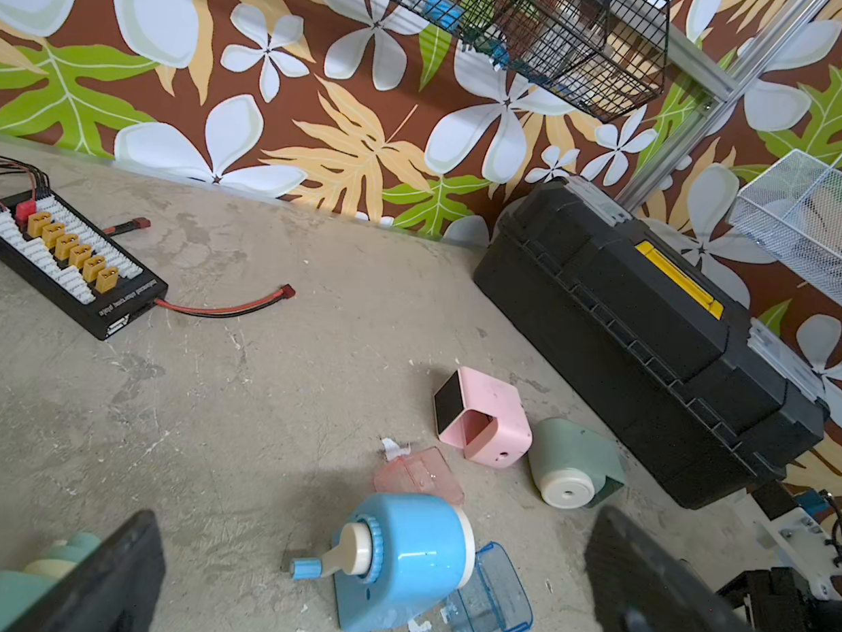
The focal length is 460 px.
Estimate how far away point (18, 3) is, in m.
0.415
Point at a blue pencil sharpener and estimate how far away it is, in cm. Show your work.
Position in the image: (402, 553)
Edges: (337, 607), (456, 507)
Size in the image = √((456 - 337)² + (607 - 507)²) = 155 px
True size ≈ 9.7 cm
Depth = focal length · true size / size in the image = 460 · 9.7 / 155 = 28.8 cm
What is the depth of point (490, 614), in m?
0.352
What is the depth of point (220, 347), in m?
0.401
